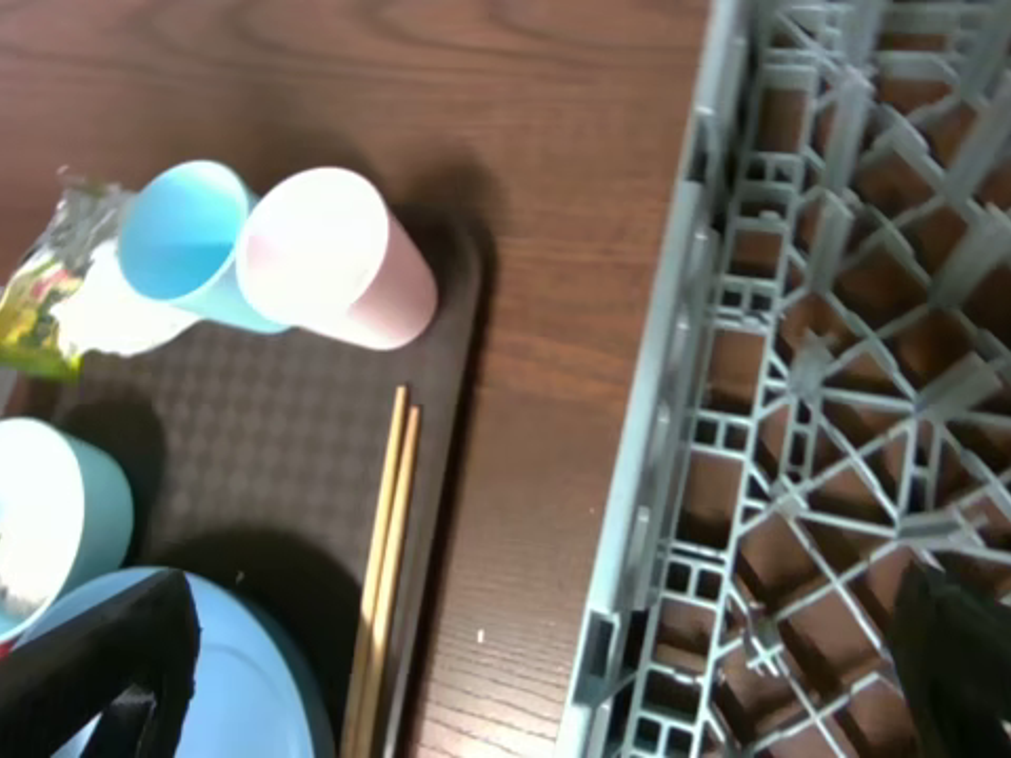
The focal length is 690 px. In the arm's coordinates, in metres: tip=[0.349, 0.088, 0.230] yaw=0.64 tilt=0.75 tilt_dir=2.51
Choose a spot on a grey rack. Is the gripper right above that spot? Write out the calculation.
Grey rack: at (932, 392)
Going straight down, the gripper lands at: (687, 592)
Gap right in the image ~ 0.104 m
Gap up in the image ~ 0.079 m
Image right, in the arm's axes = (cos(yaw), sin(yaw)) = (cos(0.64), sin(0.64)) = (0.802, 0.597)
Image up, in the arm's axes = (-sin(yaw), cos(yaw)) = (-0.597, 0.802)
Move = gap right * image right + gap up * image up = 0.104 * (0.802, 0.597) + 0.079 * (-0.597, 0.802) = (0.036, 0.125) m
New position = tip + move = (0.349, 0.088) + (0.036, 0.125) = (0.385, 0.213) m
Length of the move = sqrt(0.036**2 + 0.125**2) = 0.130 m
Lined up (within 0.02 m)? 0.130 >= 0.02, so no
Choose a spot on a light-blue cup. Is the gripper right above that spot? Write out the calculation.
Light-blue cup: at (188, 211)
Going straight down, the gripper lands at: (687, 592)
Gap right in the image ~ -0.241 m
Gap up in the image ~ 0.187 m
Image right, in the arm's axes = (cos(yaw), sin(yaw)) = (cos(0.64), sin(0.64)) = (0.802, 0.597)
Image up, in the arm's axes = (-sin(yaw), cos(yaw)) = (-0.597, 0.802)
Move = gap right * image right + gap up * image up = -0.241 * (0.802, 0.597) + 0.187 * (-0.597, 0.802) = (-0.305, 0.006) m
New position = tip + move = (0.349, 0.088) + (-0.305, 0.006) = (0.044, 0.094) m
Length of the move = sqrt((-0.305)**2 + 0.006**2) = 0.305 m
Lined up (within 0.02 m)? 0.305 >= 0.02, so no
